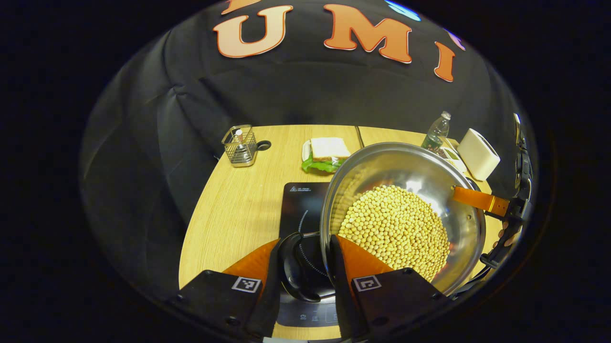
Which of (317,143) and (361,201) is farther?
(317,143)

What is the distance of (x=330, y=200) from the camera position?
0.14 m

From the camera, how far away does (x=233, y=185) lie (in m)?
0.38

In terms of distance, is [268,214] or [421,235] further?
[268,214]

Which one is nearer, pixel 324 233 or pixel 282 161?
pixel 324 233

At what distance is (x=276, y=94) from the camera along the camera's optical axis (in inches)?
20.40

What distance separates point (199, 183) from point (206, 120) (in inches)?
14.80

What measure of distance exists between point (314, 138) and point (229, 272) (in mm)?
432

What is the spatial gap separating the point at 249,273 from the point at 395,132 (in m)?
0.70

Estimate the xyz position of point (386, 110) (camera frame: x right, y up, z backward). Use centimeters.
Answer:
(35.1, 31.3, -54.0)

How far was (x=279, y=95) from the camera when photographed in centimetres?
52.3

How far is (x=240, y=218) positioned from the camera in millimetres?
313

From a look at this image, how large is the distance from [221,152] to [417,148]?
2.813ft

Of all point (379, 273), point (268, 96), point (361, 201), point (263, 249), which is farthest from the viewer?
point (268, 96)

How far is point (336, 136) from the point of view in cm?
51.8

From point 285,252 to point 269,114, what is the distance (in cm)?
63.4

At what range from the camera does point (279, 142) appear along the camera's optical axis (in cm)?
49.8

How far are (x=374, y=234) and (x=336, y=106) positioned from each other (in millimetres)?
558

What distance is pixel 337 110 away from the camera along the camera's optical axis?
0.57 metres

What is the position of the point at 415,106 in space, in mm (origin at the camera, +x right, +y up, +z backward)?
(498, 348, -493)

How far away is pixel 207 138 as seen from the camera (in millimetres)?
658

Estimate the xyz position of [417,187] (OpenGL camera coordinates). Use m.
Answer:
(0.196, -0.027, -0.214)

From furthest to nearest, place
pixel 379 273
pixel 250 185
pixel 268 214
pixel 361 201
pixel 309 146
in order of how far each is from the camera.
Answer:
1. pixel 309 146
2. pixel 250 185
3. pixel 268 214
4. pixel 361 201
5. pixel 379 273
